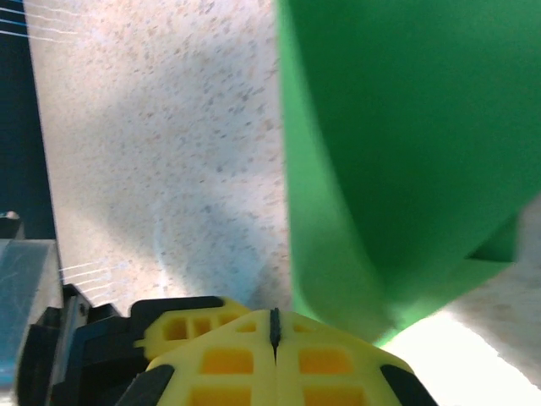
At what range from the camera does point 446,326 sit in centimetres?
9.7

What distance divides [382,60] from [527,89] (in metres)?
0.038

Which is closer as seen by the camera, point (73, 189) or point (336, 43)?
point (336, 43)

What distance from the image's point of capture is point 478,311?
9.0 cm

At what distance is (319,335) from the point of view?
0.075m

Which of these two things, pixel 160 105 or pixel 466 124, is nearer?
pixel 466 124

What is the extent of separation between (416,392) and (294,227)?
3.43 inches

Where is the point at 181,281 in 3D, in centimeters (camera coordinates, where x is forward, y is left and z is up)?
(22.8, 6.2, -5.2)

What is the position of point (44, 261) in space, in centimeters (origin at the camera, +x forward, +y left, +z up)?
(9.2, 6.4, -1.5)

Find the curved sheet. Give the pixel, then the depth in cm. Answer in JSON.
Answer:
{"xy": [406, 152], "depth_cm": 9.3}

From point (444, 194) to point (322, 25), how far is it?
7.0cm

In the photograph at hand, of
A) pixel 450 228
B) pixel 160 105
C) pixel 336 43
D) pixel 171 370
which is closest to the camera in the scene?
pixel 171 370

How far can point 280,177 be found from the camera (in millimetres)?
141

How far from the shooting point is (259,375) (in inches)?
2.36

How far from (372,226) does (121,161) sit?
24.9 cm

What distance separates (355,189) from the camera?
0.109 meters

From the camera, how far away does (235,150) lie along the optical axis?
16.3 cm

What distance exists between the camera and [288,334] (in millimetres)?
76
